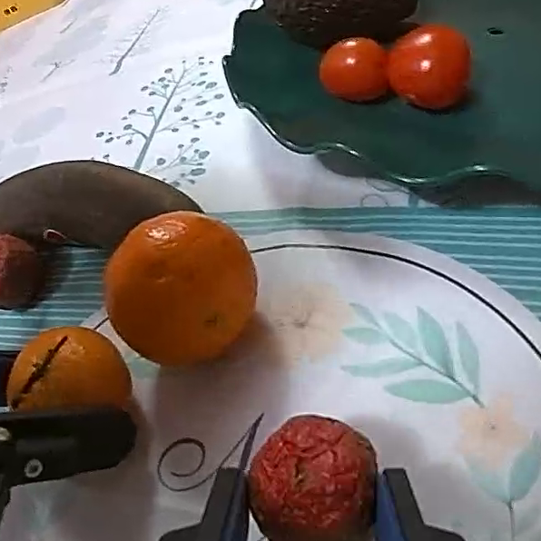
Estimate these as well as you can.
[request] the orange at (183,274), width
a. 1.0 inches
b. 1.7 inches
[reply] b
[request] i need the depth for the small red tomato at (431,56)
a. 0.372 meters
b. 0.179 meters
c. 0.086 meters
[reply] b
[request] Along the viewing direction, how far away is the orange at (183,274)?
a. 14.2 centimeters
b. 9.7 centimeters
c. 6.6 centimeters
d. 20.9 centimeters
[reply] a
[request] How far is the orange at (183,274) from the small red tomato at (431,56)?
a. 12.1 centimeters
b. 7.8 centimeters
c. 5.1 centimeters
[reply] a
